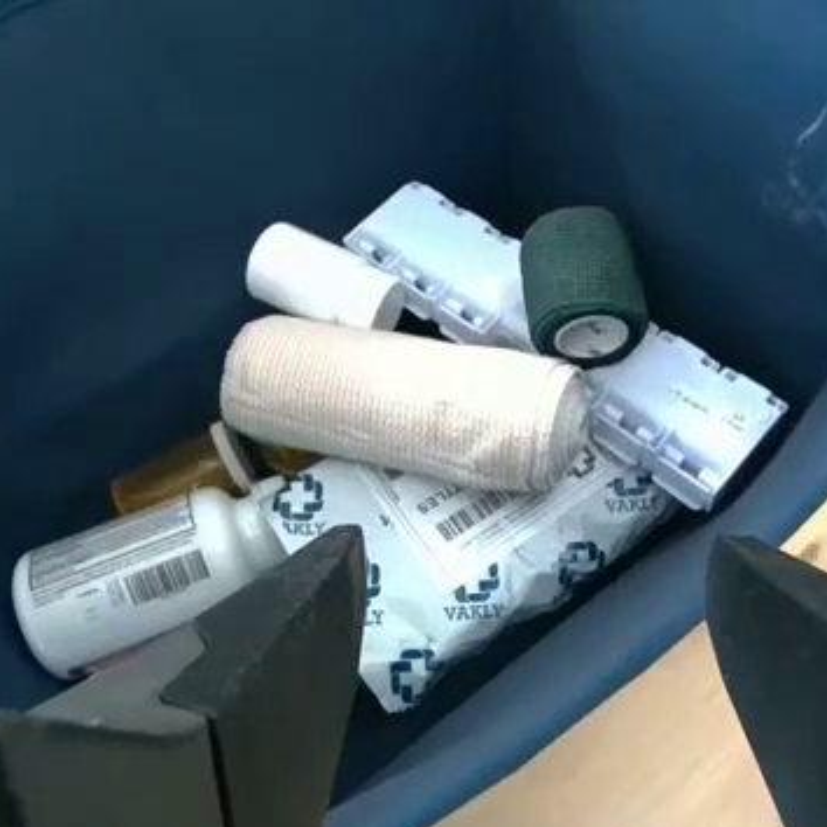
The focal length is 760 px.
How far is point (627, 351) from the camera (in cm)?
32.3
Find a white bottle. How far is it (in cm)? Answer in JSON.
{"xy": [146, 573], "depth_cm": 35.5}
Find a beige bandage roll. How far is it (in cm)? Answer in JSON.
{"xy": [402, 402], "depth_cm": 31.1}
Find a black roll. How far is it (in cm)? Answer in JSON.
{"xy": [582, 281], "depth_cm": 30.8}
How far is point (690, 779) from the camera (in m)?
0.35
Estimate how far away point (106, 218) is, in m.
0.33
